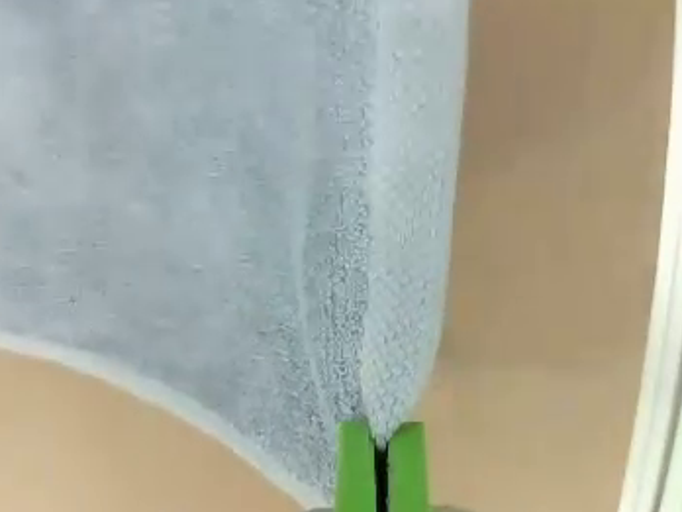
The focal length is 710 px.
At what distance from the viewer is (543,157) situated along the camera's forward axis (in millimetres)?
221

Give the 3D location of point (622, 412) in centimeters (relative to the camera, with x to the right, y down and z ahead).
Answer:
(10.3, 5.8, 24.3)

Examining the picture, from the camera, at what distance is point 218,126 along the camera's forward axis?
0.216m

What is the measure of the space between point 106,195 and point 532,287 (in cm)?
14.4

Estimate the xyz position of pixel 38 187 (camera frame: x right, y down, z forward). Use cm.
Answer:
(-10.2, -2.3, 22.4)

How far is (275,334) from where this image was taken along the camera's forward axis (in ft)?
0.760

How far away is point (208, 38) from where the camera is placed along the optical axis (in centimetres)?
21.0

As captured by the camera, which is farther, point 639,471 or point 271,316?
point 639,471

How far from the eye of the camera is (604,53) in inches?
8.31

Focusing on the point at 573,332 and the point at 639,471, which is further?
the point at 639,471

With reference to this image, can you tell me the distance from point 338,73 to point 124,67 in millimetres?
68

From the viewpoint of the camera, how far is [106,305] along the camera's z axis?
233mm

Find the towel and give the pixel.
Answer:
(116, 91)

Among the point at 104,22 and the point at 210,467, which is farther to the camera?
the point at 210,467

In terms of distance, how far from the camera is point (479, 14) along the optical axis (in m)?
0.211

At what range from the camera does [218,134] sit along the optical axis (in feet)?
0.712

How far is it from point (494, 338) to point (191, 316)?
0.337 feet

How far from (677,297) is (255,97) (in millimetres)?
274
